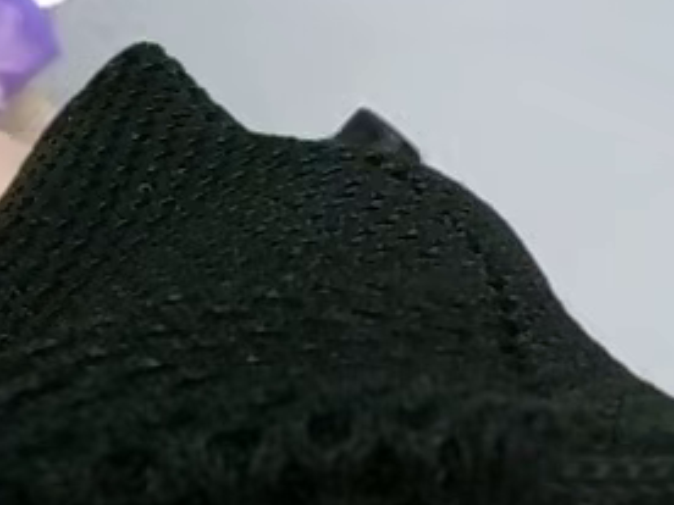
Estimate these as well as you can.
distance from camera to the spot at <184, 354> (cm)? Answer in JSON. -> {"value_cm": 6.4}
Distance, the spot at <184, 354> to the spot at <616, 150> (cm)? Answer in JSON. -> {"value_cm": 72.5}
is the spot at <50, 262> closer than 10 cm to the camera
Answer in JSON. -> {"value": true}
